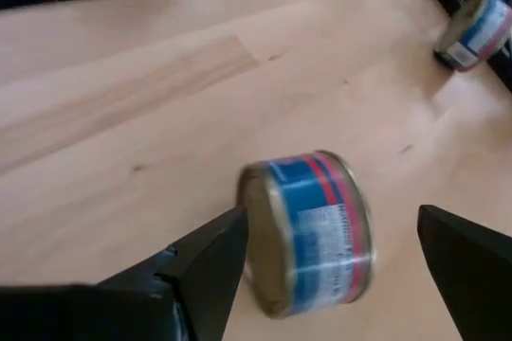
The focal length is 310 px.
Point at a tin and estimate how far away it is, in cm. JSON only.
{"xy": [305, 232], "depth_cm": 13.0}
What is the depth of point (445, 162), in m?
0.328
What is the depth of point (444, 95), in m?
0.381
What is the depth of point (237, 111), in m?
0.230
